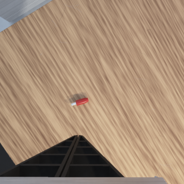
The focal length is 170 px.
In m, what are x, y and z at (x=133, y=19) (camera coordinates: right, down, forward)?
(0.083, -0.144, 0.334)

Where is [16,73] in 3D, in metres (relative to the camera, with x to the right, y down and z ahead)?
(-0.148, -0.037, 0.350)

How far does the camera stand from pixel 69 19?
1.107 ft

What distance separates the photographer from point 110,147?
0.361 metres

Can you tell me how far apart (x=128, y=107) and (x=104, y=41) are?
5.61 inches

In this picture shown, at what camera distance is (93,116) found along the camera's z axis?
355 mm

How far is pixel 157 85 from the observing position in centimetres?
34.6

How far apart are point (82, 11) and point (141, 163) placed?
33.5cm

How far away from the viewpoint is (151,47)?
339 millimetres

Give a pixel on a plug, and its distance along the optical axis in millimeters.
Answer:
(80, 102), 342 millimeters

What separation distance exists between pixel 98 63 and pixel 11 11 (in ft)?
2.431

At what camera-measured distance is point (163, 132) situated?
356mm

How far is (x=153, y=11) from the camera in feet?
1.089

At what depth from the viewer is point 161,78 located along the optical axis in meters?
0.344
